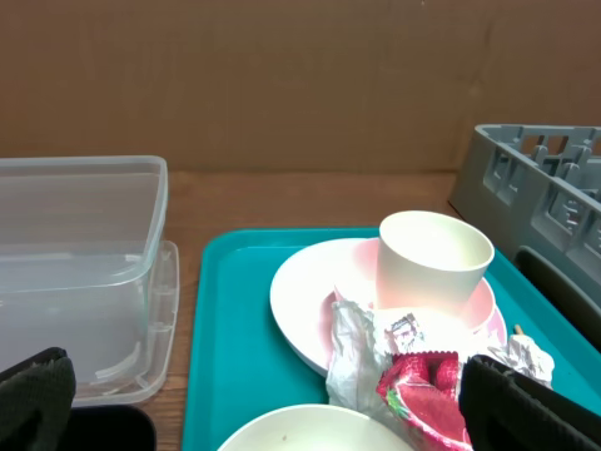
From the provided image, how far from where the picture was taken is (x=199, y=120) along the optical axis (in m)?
0.557

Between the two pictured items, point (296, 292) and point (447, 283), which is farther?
point (296, 292)

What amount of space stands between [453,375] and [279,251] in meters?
0.249

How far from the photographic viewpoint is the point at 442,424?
0.613 ft

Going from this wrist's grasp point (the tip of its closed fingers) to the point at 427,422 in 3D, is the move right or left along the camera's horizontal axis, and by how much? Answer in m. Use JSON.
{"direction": "right", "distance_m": 0.065}

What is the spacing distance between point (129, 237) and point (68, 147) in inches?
9.78

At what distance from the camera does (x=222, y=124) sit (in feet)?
1.851

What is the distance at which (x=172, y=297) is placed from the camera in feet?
1.155

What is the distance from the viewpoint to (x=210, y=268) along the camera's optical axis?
384 millimetres

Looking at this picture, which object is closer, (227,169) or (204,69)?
(204,69)

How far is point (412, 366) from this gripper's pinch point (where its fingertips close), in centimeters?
14.0

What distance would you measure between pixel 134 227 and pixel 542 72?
0.586 metres

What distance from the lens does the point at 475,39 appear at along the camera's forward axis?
1.833ft

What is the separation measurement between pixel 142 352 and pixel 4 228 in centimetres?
21.1

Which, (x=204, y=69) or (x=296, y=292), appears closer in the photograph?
(x=296, y=292)

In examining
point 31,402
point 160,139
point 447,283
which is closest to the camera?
point 31,402

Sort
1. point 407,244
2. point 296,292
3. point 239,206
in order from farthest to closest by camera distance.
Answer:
point 239,206
point 296,292
point 407,244

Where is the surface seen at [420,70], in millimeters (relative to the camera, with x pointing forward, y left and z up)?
(567, -162, 211)

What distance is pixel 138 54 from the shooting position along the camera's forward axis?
0.505 meters

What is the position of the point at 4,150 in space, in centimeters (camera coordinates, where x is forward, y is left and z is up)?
(53.8, 41.7, 10.5)

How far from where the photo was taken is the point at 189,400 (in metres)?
0.252

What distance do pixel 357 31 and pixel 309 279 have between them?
0.346m

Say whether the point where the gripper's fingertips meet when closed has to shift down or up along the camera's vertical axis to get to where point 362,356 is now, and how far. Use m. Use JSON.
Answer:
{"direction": "down", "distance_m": 0.046}

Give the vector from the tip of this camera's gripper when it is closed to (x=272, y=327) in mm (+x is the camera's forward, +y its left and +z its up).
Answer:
(237, 15, -49)

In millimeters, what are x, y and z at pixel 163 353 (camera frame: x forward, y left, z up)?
(297, 103, -96)

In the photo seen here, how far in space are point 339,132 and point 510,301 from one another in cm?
32.1

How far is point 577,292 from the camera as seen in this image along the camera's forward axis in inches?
13.82
